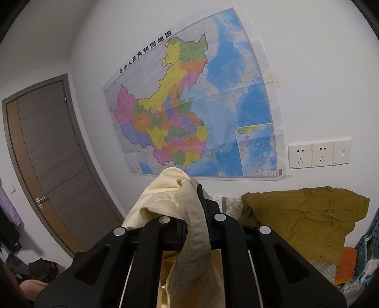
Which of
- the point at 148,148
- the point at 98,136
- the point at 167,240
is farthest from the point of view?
the point at 98,136

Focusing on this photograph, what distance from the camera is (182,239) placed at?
0.224ft

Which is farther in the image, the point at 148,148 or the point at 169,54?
the point at 148,148

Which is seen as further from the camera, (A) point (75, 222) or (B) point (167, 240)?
(A) point (75, 222)

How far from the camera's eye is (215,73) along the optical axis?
417 millimetres

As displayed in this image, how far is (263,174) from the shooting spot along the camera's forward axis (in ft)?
1.536

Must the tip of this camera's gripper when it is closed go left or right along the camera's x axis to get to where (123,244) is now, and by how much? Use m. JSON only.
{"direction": "left", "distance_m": 0.033}

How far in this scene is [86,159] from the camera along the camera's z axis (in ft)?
4.202

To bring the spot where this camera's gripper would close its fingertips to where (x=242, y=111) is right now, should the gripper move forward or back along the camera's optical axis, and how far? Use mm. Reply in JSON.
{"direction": "forward", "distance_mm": 294}

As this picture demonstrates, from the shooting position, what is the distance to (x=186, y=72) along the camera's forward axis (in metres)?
0.469

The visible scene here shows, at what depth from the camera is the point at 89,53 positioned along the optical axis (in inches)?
29.37

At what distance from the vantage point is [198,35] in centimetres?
37.9

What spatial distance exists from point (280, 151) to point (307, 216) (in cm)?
22.4

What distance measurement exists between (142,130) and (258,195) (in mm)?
621

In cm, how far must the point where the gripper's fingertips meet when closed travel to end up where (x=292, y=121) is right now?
39.0

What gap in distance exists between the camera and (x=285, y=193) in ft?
1.286

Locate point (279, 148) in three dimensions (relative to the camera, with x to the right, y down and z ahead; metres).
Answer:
(0.283, -0.023, 0.403)

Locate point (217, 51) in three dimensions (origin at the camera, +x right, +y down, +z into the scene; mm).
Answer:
(88, -337, 377)

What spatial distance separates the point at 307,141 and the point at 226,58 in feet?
1.182

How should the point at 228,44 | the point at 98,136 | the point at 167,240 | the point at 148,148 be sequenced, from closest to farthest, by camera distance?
the point at 167,240
the point at 228,44
the point at 148,148
the point at 98,136

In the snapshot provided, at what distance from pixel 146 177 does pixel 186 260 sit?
0.887 m

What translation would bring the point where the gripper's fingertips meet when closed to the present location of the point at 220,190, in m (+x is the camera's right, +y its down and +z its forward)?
(0.129, 0.108, 0.475)

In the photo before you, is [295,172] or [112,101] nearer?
[295,172]

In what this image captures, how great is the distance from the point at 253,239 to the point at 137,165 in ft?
3.009

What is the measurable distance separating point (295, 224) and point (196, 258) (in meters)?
0.410

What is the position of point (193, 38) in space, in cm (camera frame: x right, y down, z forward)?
(1.4, -41.6, 39.1)

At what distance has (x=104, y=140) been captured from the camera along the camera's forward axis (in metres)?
1.053
